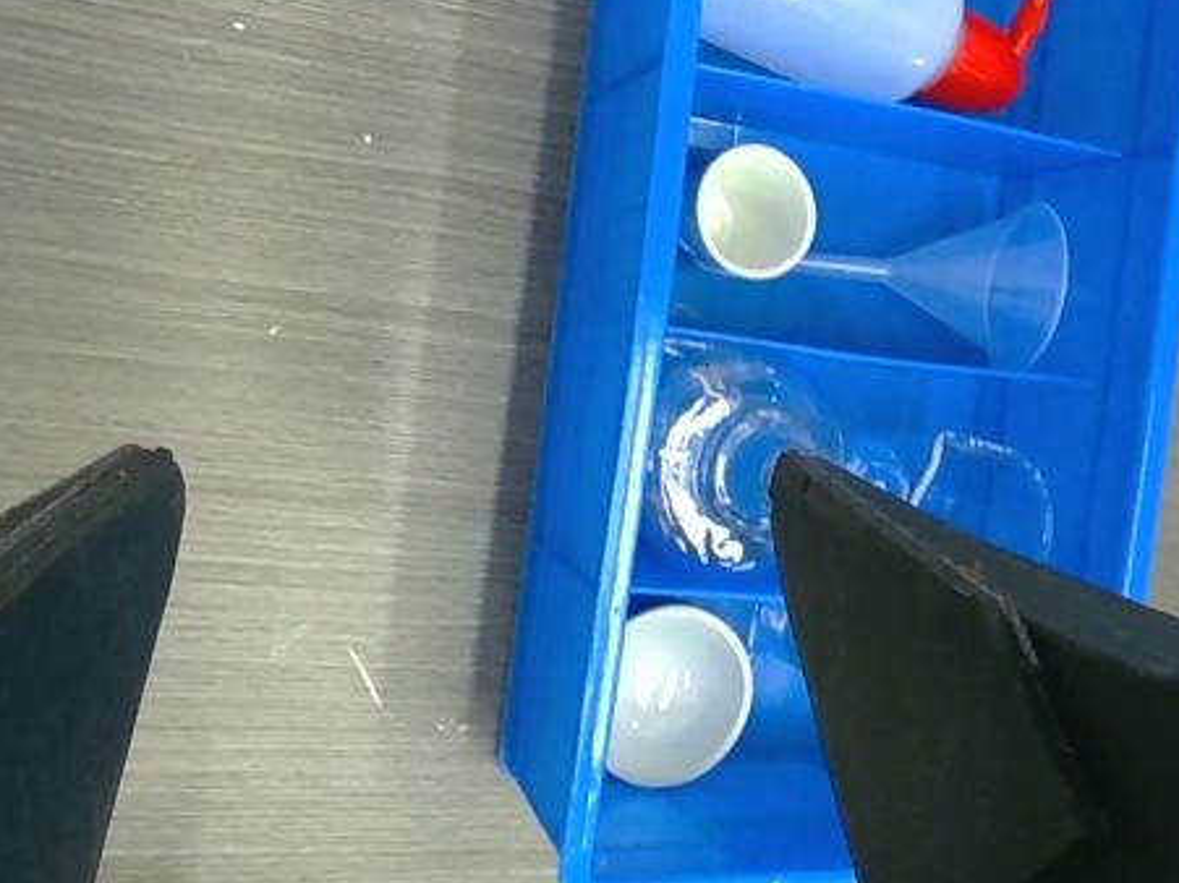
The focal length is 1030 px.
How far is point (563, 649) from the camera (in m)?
0.32
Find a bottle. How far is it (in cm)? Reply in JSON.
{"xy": [835, 1], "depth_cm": 34.0}
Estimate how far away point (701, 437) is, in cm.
32.4
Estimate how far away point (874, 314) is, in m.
0.40
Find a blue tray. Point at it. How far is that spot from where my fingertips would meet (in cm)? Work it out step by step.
Where the fingertips would meet: at (473, 473), depth ≈ 14.9 cm
Blue tray: at (1101, 139), depth ≈ 36.8 cm
Ahead = object depth - fingertip depth = 36.8 - 14.9 = 21.9 cm
Right of the fingertips ≈ 22.2 cm
Down from the fingertips ≈ -9.4 cm
Straight-line distance = √(ahead² + right² + down²) = √(21.9² + 22.2² + (-9.4)²) = 32.6 cm
